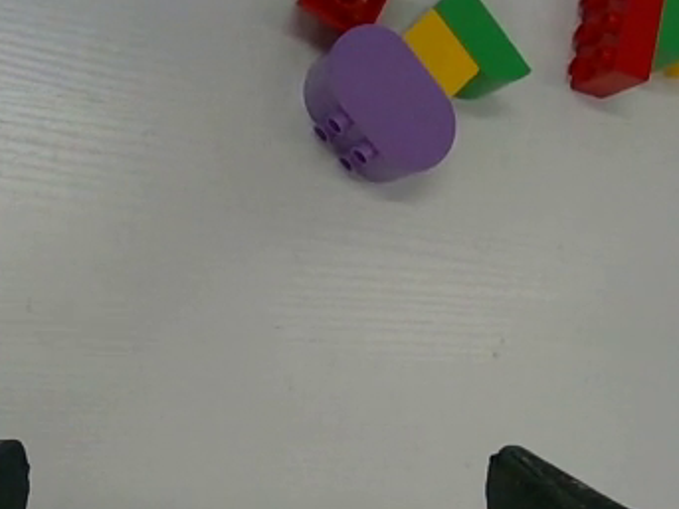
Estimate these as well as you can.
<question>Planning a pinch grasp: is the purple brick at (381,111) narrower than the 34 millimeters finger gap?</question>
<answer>no</answer>
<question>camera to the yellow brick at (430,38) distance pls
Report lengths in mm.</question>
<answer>roughly 308 millimeters</answer>
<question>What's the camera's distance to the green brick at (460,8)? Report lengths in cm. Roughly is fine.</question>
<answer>roughly 31 centimeters</answer>
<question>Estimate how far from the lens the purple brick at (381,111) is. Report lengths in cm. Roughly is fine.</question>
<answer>roughly 30 centimeters</answer>
